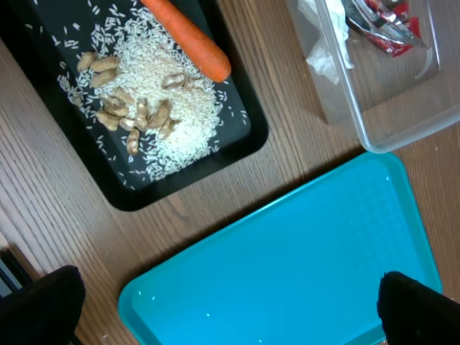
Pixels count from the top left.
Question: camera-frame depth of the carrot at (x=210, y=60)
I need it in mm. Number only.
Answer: 312

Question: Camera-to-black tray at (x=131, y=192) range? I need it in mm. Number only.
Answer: 359

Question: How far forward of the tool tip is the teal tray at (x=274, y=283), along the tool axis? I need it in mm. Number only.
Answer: 250

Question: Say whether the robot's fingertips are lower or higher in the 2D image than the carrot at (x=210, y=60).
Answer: lower

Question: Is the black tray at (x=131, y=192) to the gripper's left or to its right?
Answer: left

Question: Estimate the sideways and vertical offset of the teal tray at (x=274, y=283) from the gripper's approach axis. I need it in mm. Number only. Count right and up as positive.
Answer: (59, -254)

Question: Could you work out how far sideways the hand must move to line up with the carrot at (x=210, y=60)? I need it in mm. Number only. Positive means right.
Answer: -22

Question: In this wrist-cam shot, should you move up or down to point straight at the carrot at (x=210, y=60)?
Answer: up

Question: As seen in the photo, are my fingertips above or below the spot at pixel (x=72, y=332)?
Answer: above

